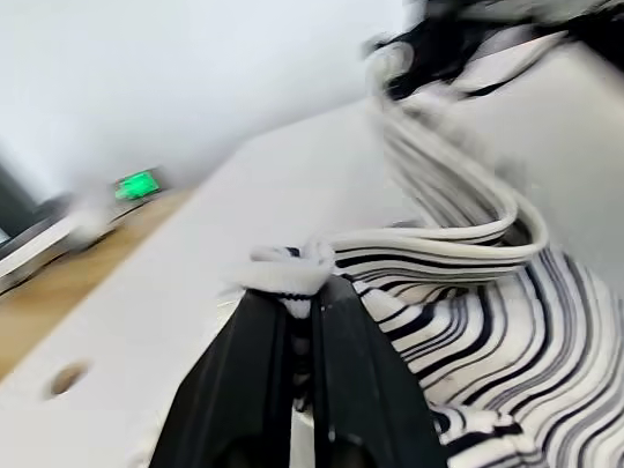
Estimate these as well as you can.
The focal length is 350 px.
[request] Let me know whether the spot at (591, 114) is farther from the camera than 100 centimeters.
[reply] No
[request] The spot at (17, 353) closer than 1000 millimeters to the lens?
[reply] Yes
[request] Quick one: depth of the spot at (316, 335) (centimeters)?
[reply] 6.5 centimeters
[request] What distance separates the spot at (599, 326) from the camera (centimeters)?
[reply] 17.7 centimeters
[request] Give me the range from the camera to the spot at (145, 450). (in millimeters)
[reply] 236 millimeters
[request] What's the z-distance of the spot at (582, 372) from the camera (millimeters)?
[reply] 161 millimeters
